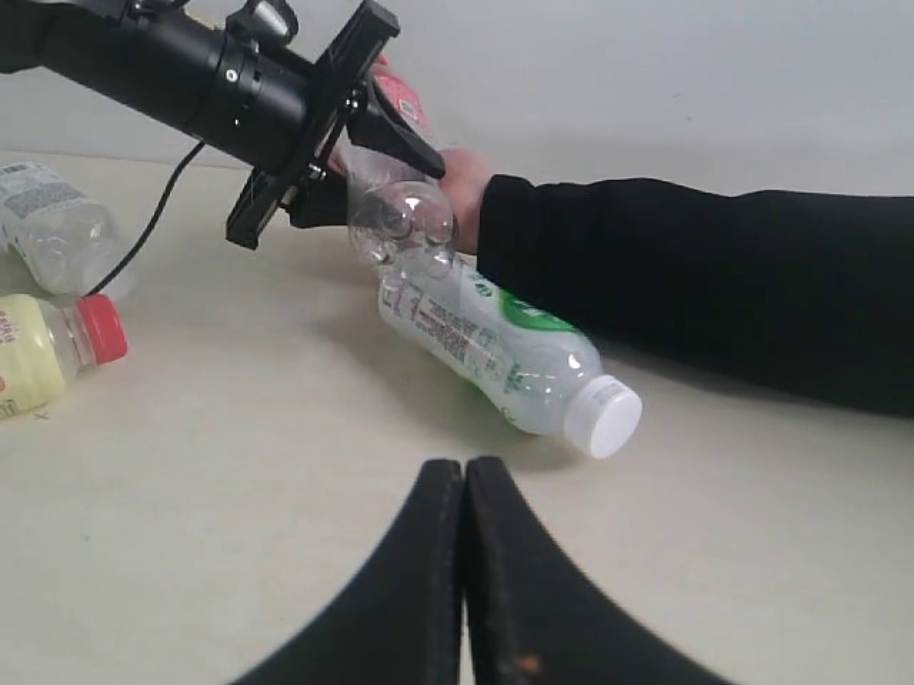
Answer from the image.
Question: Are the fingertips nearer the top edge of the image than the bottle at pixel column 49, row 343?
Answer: No.

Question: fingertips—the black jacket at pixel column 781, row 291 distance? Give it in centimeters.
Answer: 33.9 cm from the fingertips.

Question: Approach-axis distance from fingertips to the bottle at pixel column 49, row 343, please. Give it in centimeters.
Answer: 25.9 cm ahead.

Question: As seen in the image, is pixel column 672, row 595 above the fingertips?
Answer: No.

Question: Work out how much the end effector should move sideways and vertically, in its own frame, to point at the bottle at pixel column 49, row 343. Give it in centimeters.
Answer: Aligning the claw with the bottle at pixel column 49, row 343 in the tool frame takes 21.9 cm to the left and 7.5 cm down.

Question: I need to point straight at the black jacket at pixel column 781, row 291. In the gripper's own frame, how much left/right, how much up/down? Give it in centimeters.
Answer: It's 18.7 cm to the right and 5.3 cm down.

